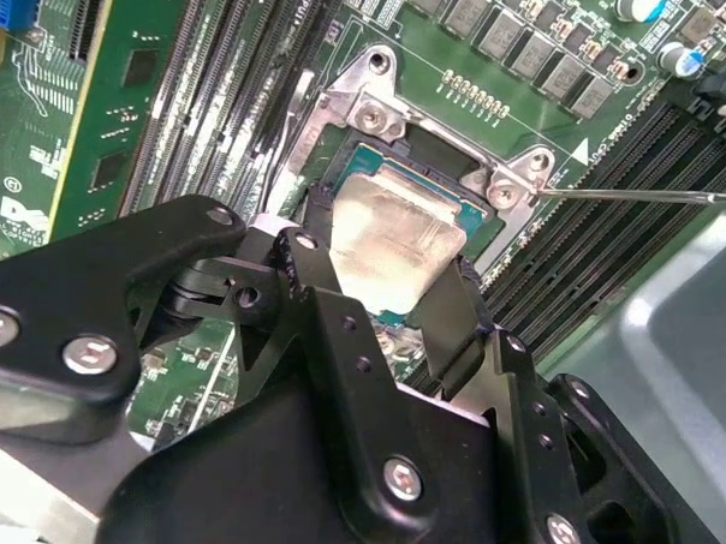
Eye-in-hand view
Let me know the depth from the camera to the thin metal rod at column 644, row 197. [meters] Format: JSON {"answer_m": 0.112}
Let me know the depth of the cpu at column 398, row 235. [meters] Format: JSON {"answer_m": 0.145}
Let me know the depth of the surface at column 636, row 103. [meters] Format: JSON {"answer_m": 0.135}
